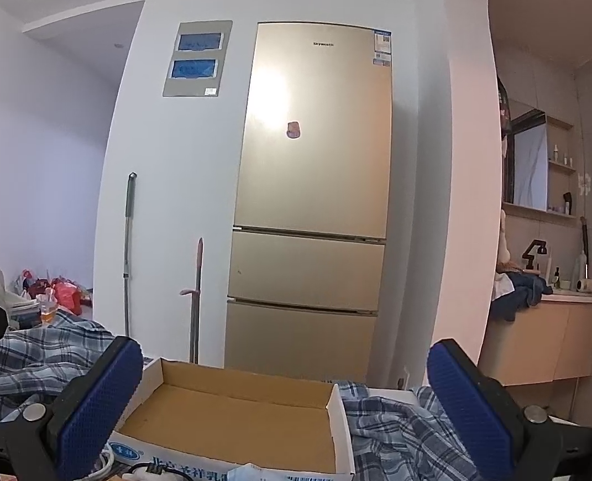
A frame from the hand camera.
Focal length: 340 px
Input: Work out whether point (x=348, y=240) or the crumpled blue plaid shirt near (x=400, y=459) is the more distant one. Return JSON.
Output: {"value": "point (x=348, y=240)"}
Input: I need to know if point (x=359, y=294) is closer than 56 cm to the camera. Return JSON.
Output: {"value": false}
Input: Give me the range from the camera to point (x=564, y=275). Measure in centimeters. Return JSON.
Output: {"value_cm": 154.3}
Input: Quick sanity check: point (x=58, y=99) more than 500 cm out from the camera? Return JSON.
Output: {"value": false}
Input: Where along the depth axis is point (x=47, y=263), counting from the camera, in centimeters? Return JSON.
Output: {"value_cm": 260.2}
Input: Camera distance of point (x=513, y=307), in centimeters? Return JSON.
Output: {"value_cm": 113.5}
